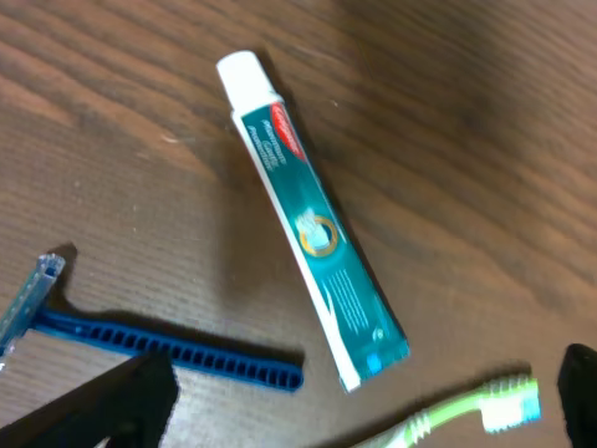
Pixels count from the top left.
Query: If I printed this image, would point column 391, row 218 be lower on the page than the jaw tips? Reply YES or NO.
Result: NO
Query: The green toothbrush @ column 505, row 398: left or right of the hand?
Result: right
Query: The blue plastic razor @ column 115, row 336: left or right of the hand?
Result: left
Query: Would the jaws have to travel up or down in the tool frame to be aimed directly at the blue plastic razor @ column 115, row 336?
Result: down
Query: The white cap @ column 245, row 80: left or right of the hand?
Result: left
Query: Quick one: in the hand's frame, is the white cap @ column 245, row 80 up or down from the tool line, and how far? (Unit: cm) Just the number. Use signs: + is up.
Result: 5.4
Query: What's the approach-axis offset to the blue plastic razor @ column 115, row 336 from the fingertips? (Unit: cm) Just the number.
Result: 5.2
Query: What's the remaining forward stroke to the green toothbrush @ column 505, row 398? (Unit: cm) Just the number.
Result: 6.2
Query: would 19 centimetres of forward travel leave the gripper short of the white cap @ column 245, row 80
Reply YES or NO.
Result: NO
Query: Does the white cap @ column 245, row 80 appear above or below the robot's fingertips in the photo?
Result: above
